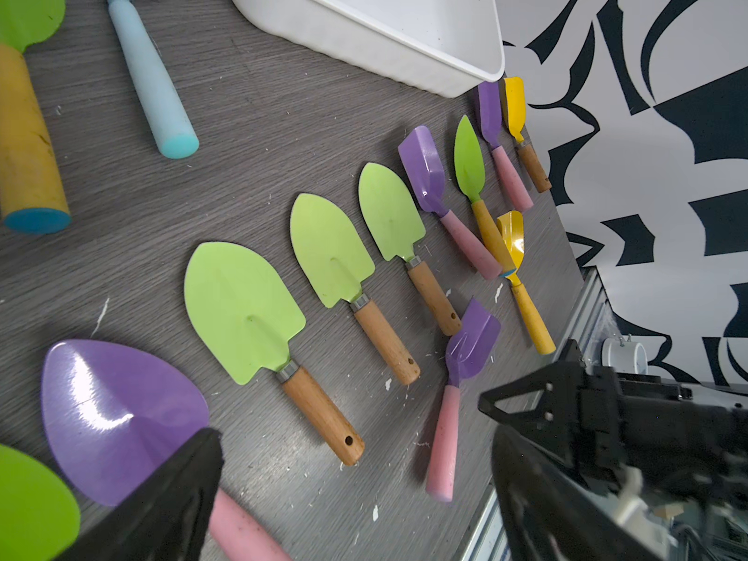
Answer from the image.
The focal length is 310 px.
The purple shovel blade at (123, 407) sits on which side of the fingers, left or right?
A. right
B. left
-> B.
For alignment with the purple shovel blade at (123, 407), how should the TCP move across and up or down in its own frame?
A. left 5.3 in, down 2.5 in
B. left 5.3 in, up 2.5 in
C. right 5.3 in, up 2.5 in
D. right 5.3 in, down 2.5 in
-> A.
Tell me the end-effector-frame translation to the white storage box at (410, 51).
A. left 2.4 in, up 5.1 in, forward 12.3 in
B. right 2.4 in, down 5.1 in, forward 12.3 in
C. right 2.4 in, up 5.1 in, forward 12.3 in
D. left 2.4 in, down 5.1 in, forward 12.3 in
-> C.
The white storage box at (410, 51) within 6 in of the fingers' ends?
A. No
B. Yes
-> A.
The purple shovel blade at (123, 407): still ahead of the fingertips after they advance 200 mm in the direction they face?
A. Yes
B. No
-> B.
